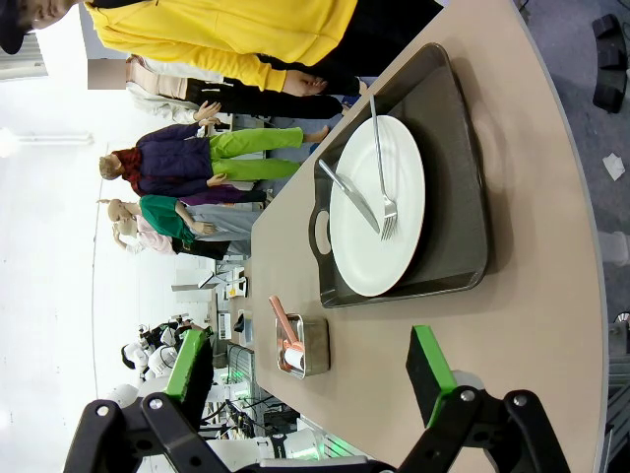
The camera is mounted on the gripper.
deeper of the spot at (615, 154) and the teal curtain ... Not found
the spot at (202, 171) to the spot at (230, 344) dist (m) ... 1.32
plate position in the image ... (363, 246)
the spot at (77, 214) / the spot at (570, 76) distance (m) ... 4.83
